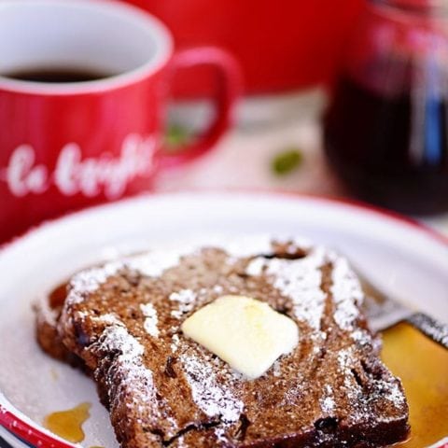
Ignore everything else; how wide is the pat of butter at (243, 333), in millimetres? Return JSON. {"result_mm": 25}
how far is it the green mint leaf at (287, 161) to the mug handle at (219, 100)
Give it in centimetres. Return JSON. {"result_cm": 5}
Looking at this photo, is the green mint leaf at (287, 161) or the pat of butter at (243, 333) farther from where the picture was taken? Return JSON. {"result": "green mint leaf"}
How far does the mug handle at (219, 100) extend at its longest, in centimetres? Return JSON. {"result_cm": 5}
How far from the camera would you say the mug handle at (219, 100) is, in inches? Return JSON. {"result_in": 25}
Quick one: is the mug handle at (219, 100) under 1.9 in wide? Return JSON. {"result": true}
